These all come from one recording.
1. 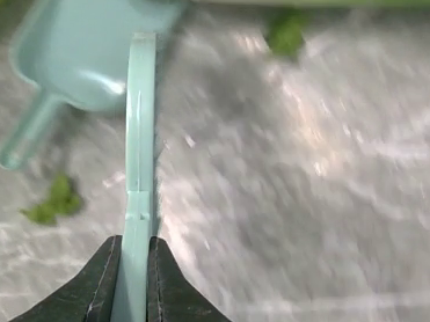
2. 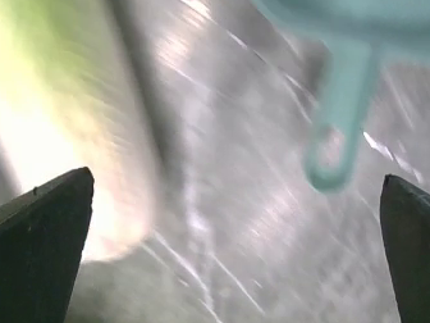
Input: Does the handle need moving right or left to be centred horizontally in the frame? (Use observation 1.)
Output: Right.
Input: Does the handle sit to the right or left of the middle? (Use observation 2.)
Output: Right.
